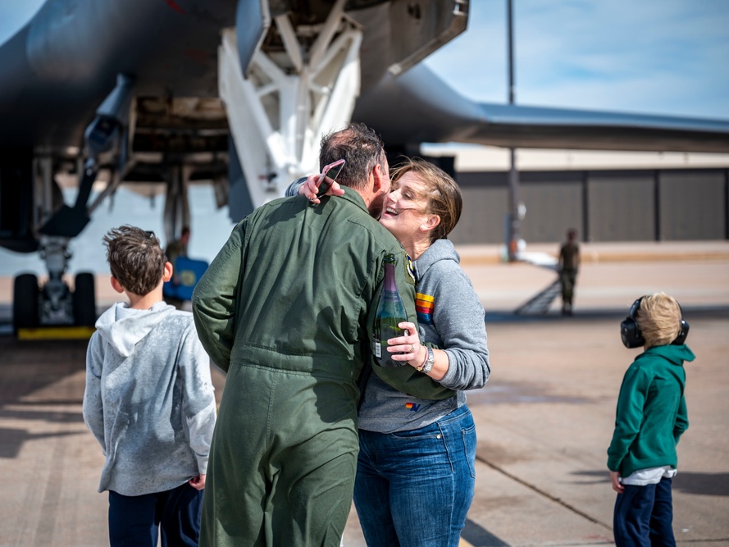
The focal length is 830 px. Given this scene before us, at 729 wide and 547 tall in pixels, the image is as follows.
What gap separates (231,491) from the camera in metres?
2.14

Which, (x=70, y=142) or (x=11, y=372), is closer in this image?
(x=11, y=372)

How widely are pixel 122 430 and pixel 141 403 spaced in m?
0.12

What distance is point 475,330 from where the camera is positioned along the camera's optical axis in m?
2.25

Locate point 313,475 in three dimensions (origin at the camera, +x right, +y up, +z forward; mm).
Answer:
(-128, -509, 2093)

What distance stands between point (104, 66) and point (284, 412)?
22.1 ft

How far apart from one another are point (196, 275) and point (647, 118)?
8482mm

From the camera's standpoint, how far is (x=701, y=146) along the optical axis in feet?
46.9

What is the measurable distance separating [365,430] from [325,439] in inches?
11.0

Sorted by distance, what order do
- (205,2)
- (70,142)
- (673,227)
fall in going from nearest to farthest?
1. (205,2)
2. (70,142)
3. (673,227)

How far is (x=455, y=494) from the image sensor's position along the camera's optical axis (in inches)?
88.9

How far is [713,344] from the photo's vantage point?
35.8 ft

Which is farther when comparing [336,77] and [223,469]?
[336,77]

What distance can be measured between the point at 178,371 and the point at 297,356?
2.84ft

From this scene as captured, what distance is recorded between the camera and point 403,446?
7.46 ft

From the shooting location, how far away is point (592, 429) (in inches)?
244

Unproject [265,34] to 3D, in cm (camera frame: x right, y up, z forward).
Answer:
(-67, 161, 556)

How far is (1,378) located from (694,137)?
1106 centimetres

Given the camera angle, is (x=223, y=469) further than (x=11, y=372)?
No

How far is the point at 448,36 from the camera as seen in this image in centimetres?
608

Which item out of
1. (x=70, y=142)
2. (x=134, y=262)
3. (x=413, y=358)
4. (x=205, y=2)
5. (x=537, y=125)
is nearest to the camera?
(x=413, y=358)

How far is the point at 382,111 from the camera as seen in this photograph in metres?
10.1

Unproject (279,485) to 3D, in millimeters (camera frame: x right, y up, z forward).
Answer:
(-221, -549, 2154)
